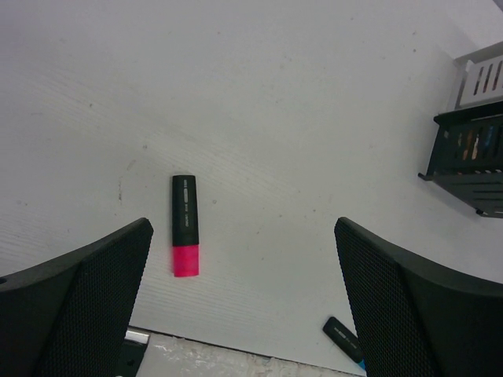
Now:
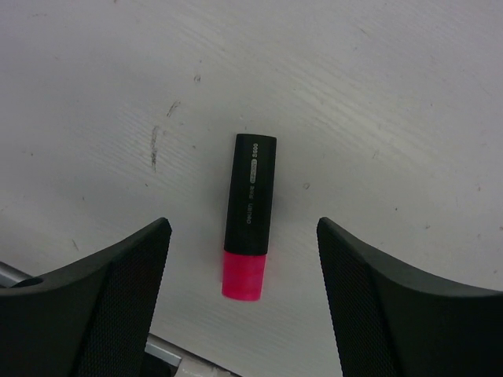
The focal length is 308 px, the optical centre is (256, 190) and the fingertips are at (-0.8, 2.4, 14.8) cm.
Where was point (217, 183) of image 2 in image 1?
[162, 206]
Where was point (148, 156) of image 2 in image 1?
[116, 196]
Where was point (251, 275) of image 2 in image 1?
[191, 258]
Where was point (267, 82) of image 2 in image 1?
[185, 146]
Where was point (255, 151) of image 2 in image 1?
[185, 184]
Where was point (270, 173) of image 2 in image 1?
[194, 196]
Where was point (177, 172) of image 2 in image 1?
[136, 203]
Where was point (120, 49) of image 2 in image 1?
[95, 133]
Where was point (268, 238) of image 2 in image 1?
[198, 234]
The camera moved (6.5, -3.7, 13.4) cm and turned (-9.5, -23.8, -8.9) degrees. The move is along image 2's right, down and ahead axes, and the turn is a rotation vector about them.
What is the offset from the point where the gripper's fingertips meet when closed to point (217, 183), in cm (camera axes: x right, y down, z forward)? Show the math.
Match in image 1: (162, 206)
Lens distortion: small
Without the rotation = (162, 206) rotated by (9.5, 23.8, 8.9) degrees = (295, 150)
Shift in x = 295 - 217 = 78 px
Pixels from centre = 295 - 256 = 39 px
Depth = (focal length * move right - pixels from centre * move ahead) / shift = (308 * 6.5 - 39 * 13.4) / 78 = (2002 - 522.6) / 78 = 1479.4 / 78 = 19.0 cm
Right of the camera = (x - centre x) * depth / focal length = (217 - 256) * 19.0 / 308 = -2.4 cm
Down from the camera = (y - centre y) * depth / focal length = (183 - 190) * 19.0 / 308 = -0.4 cm
From the fingertips = (right, down, depth) - fingertips = (-2.4, -0.4, 19.0) - (-0.8, 2.4, 14.8) = (-1.6, -2.8, 4.2) cm
Between the fingers? no
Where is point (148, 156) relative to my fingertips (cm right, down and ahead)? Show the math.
Match in image 1: (116, 196)
Lens distortion: small
Without the rotation = (116, 196) rotated by (9.5, 23.8, 8.9) degrees = (256, 135)
Shift in x = 256 - 148 = 108 px
Pixels from centre = 256 - 256 = 0 px
Depth = (focal length * move right - pixels from centre * move ahead) / shift = (308 * 6.5 - 0 * 13.4) / 108 = (2002 - 0) / 108 = 2002 / 108 = 18.5 cm
Right of the camera = (x - centre x) * depth / focal length = (148 - 256) * 18.5 / 308 = -6.5 cm
Down from the camera = (y - centre y) * depth / focal length = (156 - 190) * 18.5 / 308 = -2.0 cm
From the fingertips = (right, down, depth) - fingertips = (-6.5, -2.0, 18.5) - (-0.8, 2.4, 14.8) = (-5.7, -4.4, 3.7) cm
Between the fingers? no
